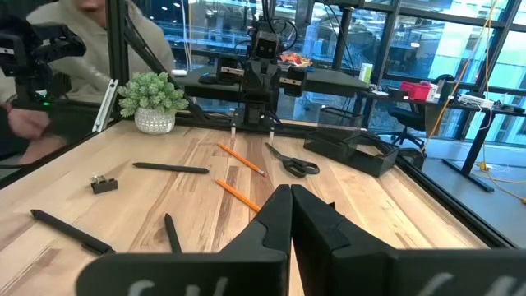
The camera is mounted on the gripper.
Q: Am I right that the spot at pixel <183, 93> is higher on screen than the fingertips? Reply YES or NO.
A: YES.
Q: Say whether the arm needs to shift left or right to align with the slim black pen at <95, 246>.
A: Left, no doubt.
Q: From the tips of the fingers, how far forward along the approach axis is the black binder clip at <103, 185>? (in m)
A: 0.260 m.
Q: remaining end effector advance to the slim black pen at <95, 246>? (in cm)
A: About 14.3 cm, forward only.
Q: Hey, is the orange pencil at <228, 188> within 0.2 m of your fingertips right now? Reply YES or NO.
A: NO.
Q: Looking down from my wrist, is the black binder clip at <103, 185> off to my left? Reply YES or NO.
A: YES.
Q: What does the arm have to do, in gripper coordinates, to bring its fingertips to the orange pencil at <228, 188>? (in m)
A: Measured from the fingertips in the gripper's frame, the orange pencil at <228, 188> lies 0.077 m to the left, 0.168 m down and 0.304 m forward.
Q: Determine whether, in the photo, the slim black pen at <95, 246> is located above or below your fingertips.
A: The slim black pen at <95, 246> appears below the fingertips in the photo.
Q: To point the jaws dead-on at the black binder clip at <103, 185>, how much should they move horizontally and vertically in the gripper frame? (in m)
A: Move the gripper 0.261 m to the left and 0.139 m down.
